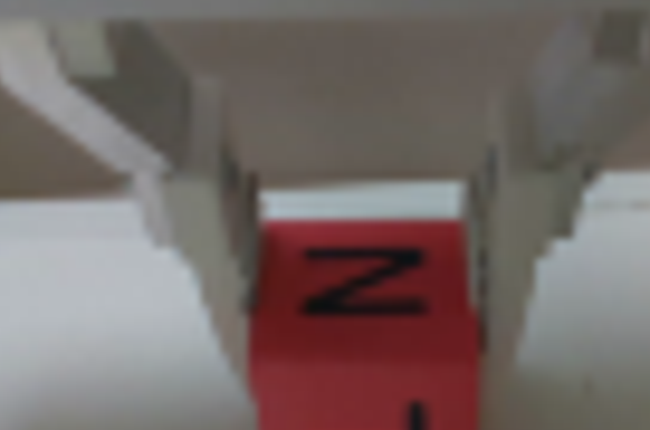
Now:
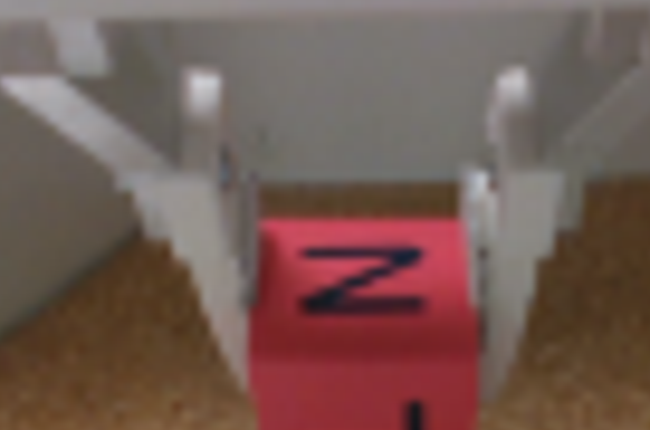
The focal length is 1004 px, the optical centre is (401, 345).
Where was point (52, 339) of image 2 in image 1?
out of view
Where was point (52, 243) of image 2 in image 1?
out of view
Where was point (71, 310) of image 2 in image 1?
out of view
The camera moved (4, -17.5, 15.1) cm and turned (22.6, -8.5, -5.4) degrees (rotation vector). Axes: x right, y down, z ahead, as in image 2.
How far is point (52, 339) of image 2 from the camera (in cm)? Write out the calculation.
Same point in image 1: out of view, so can't triangulate
Depth ~ 30.0 cm
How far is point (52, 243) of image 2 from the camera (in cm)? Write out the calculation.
Same point in image 1: out of view, so can't triangulate
Depth ~ 32.9 cm
